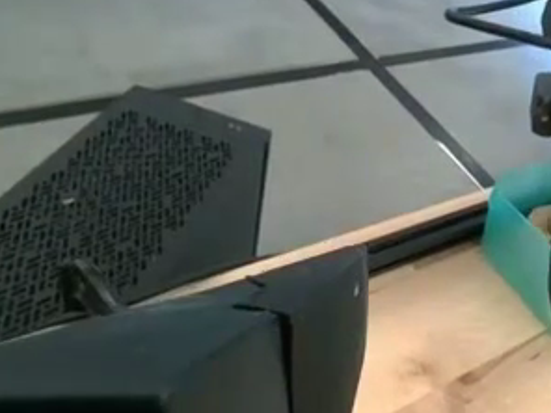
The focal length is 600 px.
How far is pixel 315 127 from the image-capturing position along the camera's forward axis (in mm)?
1932

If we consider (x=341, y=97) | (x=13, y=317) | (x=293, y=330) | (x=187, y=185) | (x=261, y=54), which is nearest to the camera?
(x=293, y=330)

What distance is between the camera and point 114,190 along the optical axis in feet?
2.853

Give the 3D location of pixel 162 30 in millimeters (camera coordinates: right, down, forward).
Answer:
(-391, -632, 2249)

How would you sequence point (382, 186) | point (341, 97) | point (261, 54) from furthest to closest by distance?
point (261, 54)
point (341, 97)
point (382, 186)

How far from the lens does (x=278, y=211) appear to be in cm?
165.6

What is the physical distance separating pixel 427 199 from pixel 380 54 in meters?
0.822

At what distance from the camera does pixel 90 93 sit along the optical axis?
76.47 inches

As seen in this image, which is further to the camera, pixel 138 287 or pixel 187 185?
pixel 187 185

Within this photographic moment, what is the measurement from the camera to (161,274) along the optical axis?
77.7cm

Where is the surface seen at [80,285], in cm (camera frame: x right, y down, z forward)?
(-11.2, 4.6, 39.4)

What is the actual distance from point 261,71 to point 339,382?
83.08 inches

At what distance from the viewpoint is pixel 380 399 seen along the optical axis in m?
0.381

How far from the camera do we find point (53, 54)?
6.769ft

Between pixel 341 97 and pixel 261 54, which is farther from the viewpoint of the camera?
pixel 261 54

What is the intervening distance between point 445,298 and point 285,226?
1.183 metres

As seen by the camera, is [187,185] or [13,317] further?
[187,185]

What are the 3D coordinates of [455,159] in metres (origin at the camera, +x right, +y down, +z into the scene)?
(0.583, -0.152, 1.893)

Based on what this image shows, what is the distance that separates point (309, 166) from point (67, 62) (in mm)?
857

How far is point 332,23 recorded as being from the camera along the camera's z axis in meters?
2.459

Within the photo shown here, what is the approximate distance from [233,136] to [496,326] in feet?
2.055

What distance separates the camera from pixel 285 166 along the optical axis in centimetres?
178.6

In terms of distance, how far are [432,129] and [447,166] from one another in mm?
200
